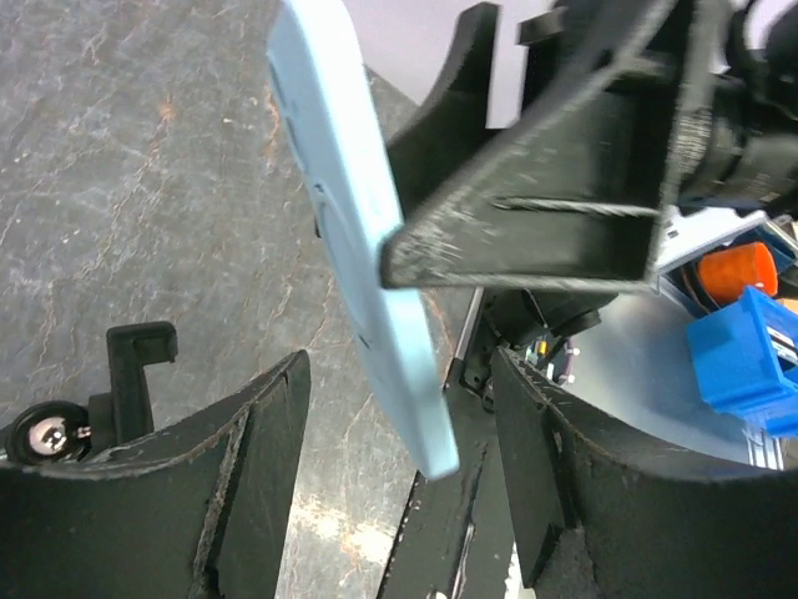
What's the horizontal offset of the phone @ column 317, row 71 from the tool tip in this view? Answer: Left 0.8in
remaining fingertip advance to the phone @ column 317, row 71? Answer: 1.4in
